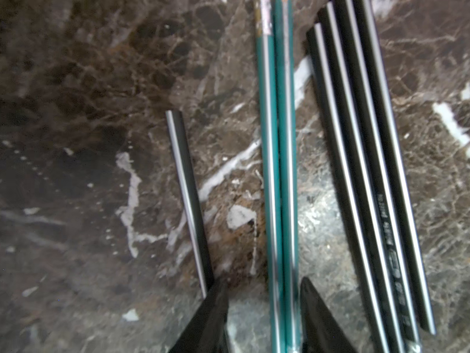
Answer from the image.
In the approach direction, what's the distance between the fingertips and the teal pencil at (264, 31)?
Approximately 1.5 inches.

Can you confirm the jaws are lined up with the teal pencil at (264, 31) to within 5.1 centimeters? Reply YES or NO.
NO

